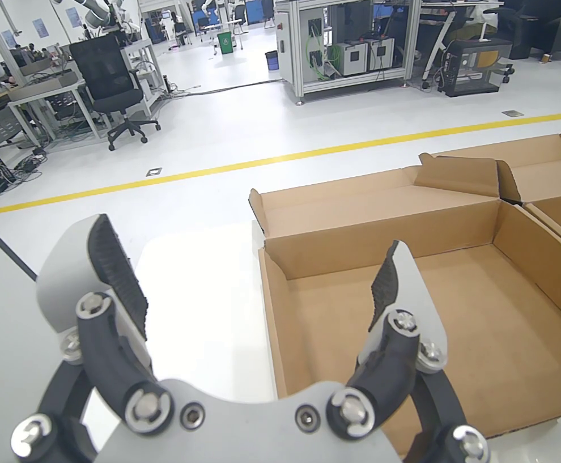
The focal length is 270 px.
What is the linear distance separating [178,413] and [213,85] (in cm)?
445.0

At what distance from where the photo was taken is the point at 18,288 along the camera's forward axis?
440 millimetres

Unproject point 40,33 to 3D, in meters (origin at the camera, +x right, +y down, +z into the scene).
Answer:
(-3.386, -2.827, 3.215)

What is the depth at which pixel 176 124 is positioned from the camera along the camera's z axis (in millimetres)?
2943

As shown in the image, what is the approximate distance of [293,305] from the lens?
34.4 centimetres

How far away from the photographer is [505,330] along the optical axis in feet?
0.98

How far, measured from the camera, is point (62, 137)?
3.08m

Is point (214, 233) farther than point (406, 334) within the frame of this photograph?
Yes

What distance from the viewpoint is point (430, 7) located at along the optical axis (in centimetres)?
247.4

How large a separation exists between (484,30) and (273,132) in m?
2.17

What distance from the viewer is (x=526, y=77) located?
2.87 m

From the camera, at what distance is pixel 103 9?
2549 millimetres

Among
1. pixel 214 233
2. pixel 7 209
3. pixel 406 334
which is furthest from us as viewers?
pixel 7 209

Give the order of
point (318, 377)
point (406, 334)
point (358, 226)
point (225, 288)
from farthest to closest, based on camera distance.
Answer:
1. point (225, 288)
2. point (358, 226)
3. point (318, 377)
4. point (406, 334)

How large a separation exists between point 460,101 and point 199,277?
9.959 feet

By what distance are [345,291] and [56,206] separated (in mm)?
2444

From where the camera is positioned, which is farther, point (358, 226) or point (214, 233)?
point (214, 233)

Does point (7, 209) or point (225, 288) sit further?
point (7, 209)

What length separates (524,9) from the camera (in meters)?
2.62

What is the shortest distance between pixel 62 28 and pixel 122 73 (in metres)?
1.95

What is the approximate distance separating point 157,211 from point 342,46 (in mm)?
2449

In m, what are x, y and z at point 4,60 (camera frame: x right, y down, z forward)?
(-3.172, -1.993, 2.551)

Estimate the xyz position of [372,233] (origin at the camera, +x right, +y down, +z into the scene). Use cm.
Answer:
(11.8, 0.2, 36.4)
